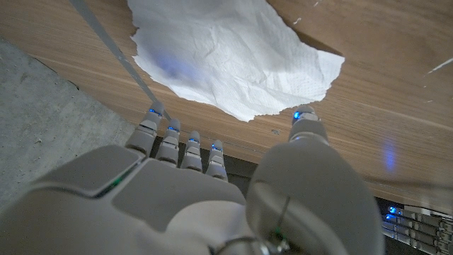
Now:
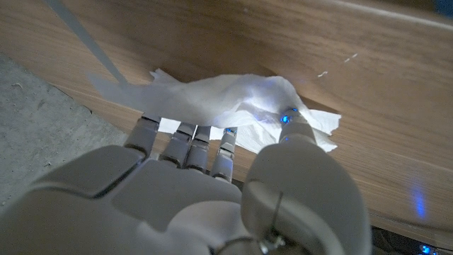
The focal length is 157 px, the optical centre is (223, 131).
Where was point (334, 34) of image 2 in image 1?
out of view
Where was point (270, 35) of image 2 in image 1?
out of view
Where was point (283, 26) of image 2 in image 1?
out of view
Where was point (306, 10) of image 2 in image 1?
out of view
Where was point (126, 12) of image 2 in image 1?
out of view
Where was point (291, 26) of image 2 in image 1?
out of view
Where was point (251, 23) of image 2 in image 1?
out of view
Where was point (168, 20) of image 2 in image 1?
out of view
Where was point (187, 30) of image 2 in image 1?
out of view
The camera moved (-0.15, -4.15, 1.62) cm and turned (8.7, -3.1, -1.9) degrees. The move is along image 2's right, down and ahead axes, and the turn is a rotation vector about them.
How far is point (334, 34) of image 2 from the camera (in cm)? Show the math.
Same point in image 1: out of view, so can't triangulate
Depth by eye ≈ 6.7 cm
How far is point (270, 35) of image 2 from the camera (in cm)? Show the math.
Same point in image 1: out of view, so can't triangulate
Depth by eye ≈ 7.6 cm
